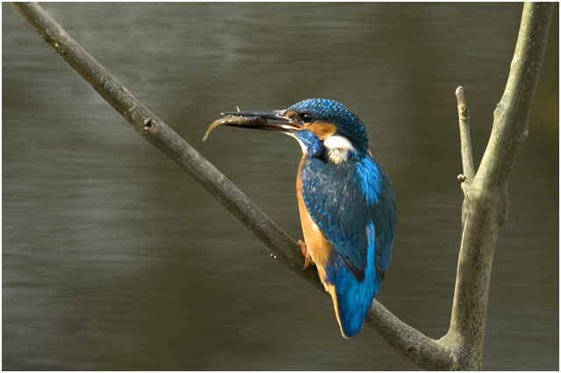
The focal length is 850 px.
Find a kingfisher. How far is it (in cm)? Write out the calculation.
Pixel: (339, 204)
Endpoints: (311, 98), (358, 330)
Apparent span = sqrt((358 - 311)**2 + (330 - 98)**2) = 237 px
Real span ~ 12.3 cm
Depth = focal length * real span / apparent span = 850 * 12.3 / 237 = 44.1 cm
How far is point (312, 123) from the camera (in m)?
0.452
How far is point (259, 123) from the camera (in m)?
0.442
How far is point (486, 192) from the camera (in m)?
0.446
